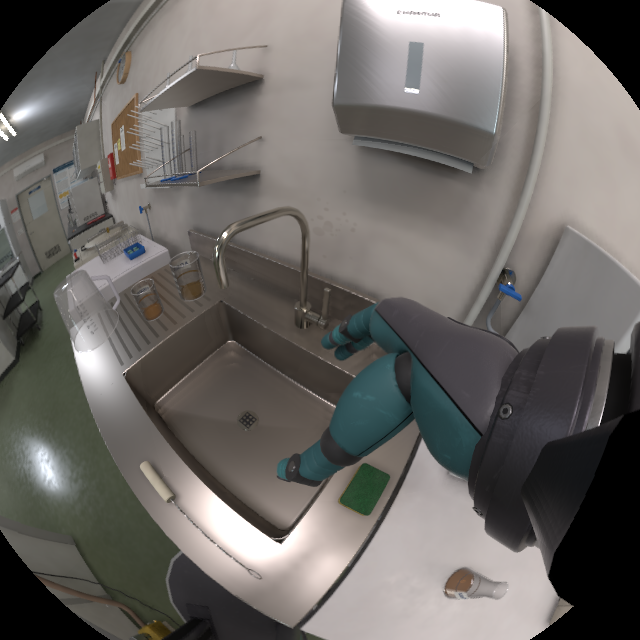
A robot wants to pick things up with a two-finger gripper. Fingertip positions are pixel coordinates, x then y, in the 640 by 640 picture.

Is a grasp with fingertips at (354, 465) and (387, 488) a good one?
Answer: Yes

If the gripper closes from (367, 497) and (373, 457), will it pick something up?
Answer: No

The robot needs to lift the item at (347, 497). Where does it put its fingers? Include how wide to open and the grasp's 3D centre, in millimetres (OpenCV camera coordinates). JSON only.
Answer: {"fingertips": [[343, 480], [381, 498]], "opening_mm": 86, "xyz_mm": [83, 330, 357]}

